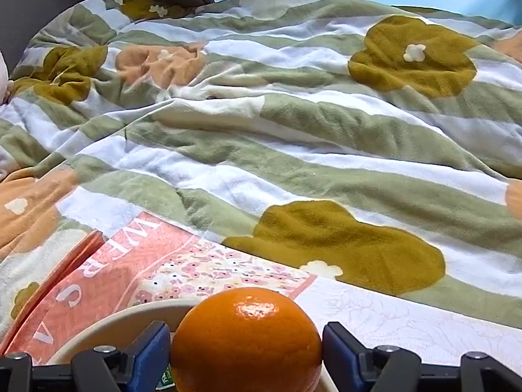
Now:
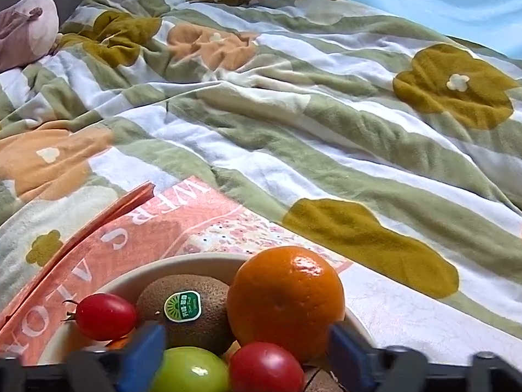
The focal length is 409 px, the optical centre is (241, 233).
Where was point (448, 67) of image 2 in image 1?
[402, 39]
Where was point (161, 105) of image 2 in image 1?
[120, 135]
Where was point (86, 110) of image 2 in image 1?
[47, 153]
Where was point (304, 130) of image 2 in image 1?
[264, 133]
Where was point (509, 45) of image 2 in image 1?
[464, 3]
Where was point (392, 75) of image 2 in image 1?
[346, 59]
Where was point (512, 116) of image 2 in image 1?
[476, 77]
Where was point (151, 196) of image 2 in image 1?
[101, 243]
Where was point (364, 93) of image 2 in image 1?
[320, 83]
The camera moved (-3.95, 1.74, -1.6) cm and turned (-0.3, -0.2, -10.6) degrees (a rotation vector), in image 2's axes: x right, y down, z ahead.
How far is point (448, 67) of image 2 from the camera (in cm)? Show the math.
In image 1: (402, 39)
Lens distortion: too large to triangulate
Depth by eye ≈ 71.8 cm
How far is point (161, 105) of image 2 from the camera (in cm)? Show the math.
In image 1: (120, 135)
Lens distortion: too large to triangulate
Depth by eye ≈ 81.9 cm
